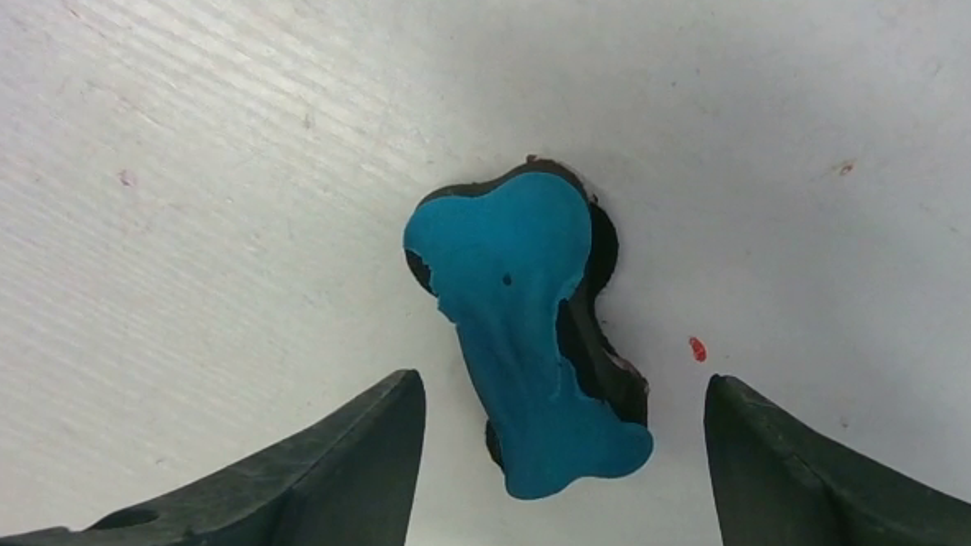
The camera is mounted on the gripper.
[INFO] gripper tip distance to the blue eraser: 0.6 in
